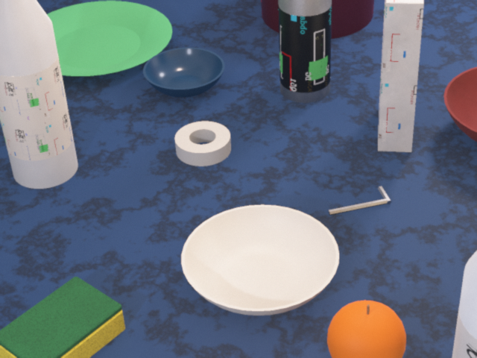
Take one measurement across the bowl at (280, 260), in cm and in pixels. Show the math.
Actual size ≈ 15.3 cm
Opposite edges: (182, 260), (338, 260)
Size in pixels = 338 - 182 = 156 px
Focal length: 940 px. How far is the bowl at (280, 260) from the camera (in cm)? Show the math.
Depth = focal length * actual size / size in pixels = 940 * 15.3 / 156 = 92.2 cm
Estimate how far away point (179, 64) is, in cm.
127.3
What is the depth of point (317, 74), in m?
1.18
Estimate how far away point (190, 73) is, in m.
1.27
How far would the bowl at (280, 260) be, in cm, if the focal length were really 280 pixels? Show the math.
Depth = focal length * actual size / size in pixels = 280 * 15.3 / 156 = 27.5 cm
